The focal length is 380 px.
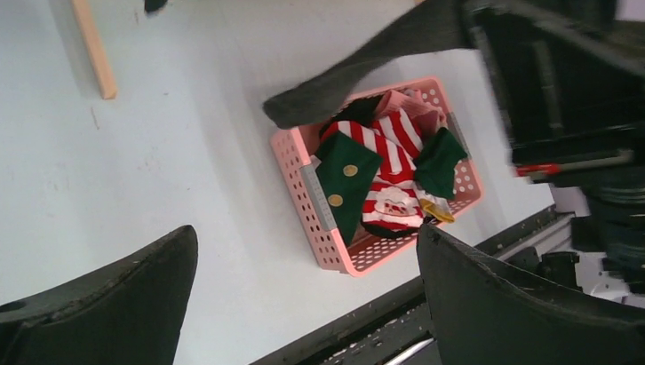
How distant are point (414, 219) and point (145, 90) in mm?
366

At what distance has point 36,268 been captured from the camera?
0.349m

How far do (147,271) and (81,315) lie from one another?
0.098ft

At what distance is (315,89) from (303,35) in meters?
0.395

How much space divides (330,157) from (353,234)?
0.340 feet

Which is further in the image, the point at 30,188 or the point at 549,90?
the point at 30,188

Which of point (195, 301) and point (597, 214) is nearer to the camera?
point (597, 214)

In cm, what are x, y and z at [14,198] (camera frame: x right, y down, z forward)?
(-29.4, 1.5, 35.1)

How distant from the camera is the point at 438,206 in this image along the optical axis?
1.748ft

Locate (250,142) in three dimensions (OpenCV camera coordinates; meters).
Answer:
(-0.095, -0.052, 0.498)

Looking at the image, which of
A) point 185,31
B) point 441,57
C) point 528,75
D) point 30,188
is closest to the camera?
point 528,75

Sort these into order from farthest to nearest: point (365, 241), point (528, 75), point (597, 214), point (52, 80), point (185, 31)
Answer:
point (365, 241)
point (185, 31)
point (52, 80)
point (597, 214)
point (528, 75)

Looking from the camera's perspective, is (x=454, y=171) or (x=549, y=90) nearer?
(x=549, y=90)

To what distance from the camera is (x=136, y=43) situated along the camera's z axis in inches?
17.51

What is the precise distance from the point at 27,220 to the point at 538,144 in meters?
0.427

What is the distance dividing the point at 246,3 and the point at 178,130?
224 millimetres

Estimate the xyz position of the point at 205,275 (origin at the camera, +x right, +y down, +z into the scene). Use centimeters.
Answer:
(-13.4, 10.7, 43.2)

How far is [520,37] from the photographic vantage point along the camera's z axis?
0.581 feet

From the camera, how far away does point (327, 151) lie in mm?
491

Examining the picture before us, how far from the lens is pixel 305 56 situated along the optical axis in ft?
1.897

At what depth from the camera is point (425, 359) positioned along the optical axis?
0.573 meters

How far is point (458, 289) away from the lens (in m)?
0.108

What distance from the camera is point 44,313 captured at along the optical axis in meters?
0.065
